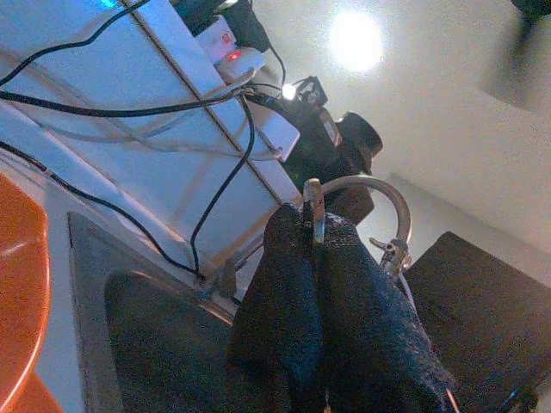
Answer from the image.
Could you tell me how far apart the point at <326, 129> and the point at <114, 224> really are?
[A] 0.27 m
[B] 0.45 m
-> B
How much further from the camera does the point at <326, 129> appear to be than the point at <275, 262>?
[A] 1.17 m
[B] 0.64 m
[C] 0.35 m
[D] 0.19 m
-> B
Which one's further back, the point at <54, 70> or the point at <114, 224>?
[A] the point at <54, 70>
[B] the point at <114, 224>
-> B
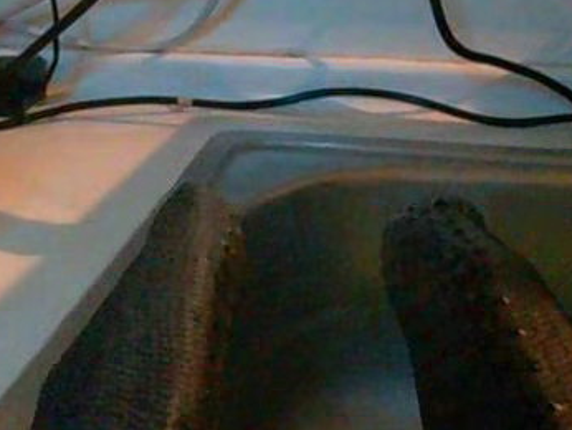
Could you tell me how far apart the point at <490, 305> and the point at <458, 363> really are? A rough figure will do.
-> 0.01 m
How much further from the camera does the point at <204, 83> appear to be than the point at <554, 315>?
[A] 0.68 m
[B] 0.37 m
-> B
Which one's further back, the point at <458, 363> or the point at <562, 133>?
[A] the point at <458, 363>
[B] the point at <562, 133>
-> B
